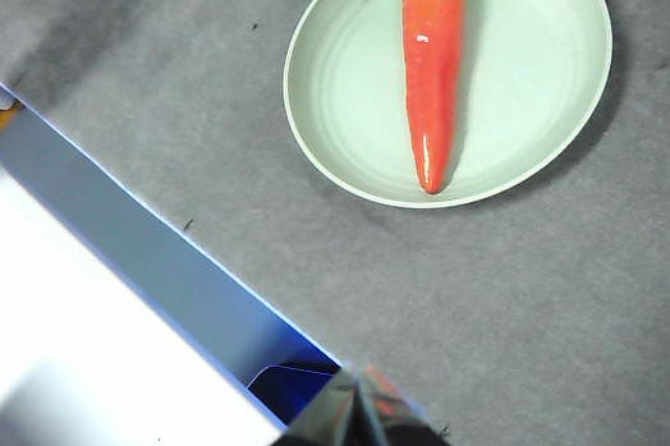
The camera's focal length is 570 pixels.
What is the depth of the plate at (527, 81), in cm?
34.3
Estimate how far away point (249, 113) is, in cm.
40.8
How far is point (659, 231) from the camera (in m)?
0.31
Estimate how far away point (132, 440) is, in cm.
36.1
